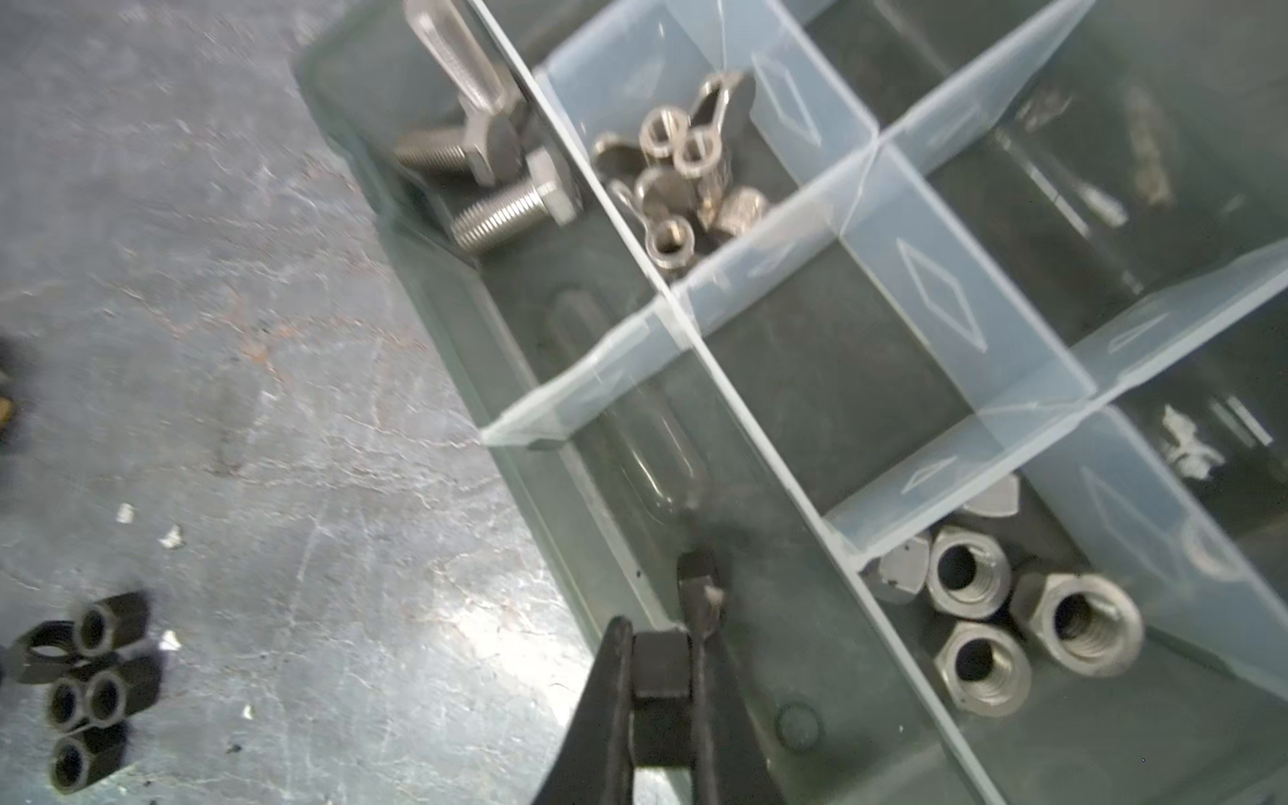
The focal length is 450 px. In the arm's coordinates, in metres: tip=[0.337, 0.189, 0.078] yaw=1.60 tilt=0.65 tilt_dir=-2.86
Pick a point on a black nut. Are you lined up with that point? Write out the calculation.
Black nut: pixel (658, 680)
Going straight down, the gripper lands at: (654, 651)
Gap right in the picture ≈ 0.004 m
Gap up in the picture ≈ 0.001 m
Picture right, in the arm's axes = (cos(yaw), sin(yaw)) = (cos(1.60), sin(1.60)) = (-0.029, 1.000)
Picture up, in the arm's axes = (-sin(yaw), cos(yaw)) = (-1.000, -0.029)
Move = gap right · picture right + gap up · picture up = 0.004 · (-0.029, 1.000) + 0.001 · (-1.000, -0.029) = (-0.001, 0.004) m
New position = tip + move = (0.337, 0.189) + (-0.001, 0.004) = (0.336, 0.193) m
Distance to move = √((-0.001)² + 0.004²) = 0.004 m
Lined up (within 0.02 m)? 0.004 < 0.02, so yes
